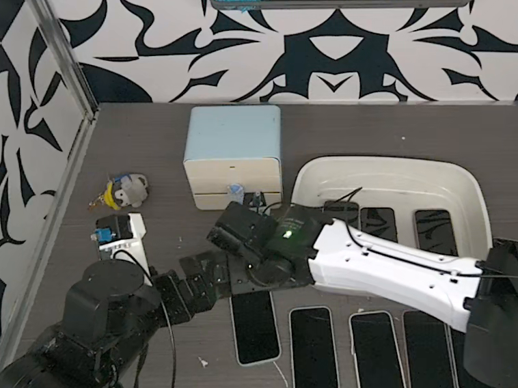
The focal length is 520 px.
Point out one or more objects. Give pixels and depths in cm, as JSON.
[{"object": "black phone pink case", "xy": [311, 328], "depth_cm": 88.5}, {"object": "small plush toy keychain", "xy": [128, 191], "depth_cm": 101.4}]
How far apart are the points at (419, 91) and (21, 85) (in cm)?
85.8
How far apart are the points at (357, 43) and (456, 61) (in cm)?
23.6
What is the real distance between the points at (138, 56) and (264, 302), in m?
0.62
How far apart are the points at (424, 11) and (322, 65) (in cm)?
24.1
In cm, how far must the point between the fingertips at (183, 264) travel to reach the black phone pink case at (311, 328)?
29.5
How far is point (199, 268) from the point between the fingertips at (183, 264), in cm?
10.3
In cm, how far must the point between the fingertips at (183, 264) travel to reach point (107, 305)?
22.9
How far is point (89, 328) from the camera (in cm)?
46.7
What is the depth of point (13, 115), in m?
0.98
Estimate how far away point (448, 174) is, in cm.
101.9
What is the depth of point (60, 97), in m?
1.16
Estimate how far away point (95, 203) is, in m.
1.03
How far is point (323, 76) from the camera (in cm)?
120.9
